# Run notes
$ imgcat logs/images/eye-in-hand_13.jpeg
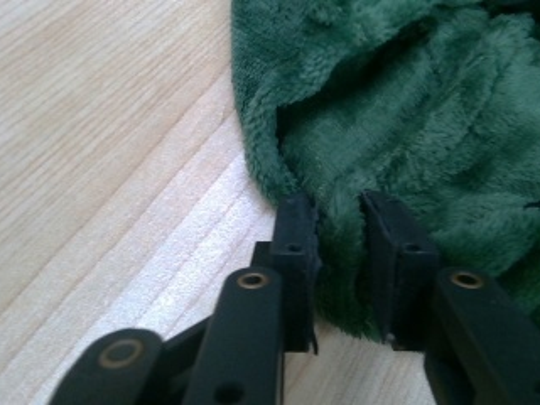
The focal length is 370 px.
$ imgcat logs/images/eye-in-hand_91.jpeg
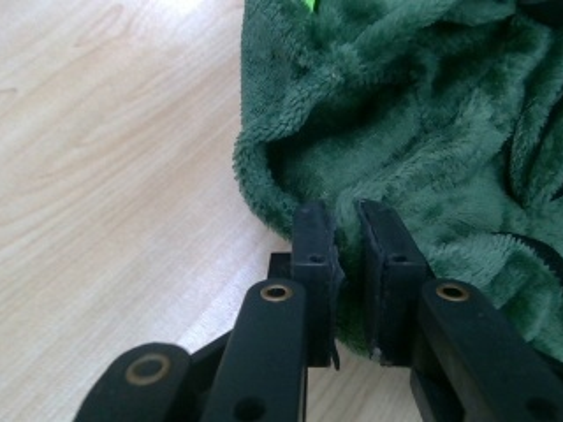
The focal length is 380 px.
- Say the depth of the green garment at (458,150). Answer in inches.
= 4.2
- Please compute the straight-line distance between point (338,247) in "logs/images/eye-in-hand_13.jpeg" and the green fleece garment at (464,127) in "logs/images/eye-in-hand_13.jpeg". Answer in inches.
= 1.9
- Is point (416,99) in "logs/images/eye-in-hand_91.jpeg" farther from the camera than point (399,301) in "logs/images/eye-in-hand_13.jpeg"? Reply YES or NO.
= YES
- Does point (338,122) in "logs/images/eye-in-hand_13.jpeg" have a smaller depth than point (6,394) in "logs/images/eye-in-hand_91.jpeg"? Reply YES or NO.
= YES
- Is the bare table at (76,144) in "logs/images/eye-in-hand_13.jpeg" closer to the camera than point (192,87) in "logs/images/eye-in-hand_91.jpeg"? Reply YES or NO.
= YES
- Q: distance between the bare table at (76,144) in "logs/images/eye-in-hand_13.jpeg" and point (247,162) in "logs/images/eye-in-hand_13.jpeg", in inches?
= 2.1
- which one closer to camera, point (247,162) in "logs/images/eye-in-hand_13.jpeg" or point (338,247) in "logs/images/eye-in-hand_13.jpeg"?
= point (338,247) in "logs/images/eye-in-hand_13.jpeg"
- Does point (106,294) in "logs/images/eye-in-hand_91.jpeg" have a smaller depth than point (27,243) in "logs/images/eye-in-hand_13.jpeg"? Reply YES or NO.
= NO
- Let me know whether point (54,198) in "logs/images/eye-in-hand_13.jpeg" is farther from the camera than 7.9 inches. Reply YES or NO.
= NO
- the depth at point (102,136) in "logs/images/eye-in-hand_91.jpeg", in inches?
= 7.7
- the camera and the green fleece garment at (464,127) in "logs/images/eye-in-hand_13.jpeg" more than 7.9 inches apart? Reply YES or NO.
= NO
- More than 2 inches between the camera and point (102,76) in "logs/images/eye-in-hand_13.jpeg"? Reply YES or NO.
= YES
